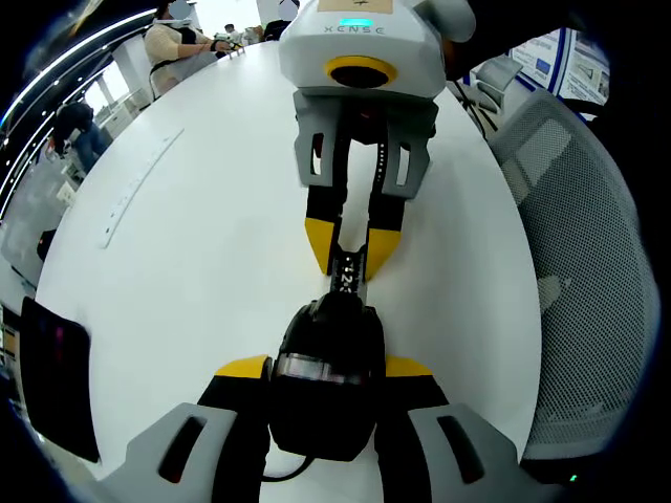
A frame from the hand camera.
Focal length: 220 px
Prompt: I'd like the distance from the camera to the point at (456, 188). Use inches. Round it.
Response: 9 in

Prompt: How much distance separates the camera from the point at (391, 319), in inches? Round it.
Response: 6 in

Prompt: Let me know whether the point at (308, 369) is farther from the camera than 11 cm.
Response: no

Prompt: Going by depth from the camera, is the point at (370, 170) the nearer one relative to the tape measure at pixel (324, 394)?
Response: no

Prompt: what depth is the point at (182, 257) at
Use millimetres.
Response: 200 mm

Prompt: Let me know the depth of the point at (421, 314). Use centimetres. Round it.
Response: 16 cm

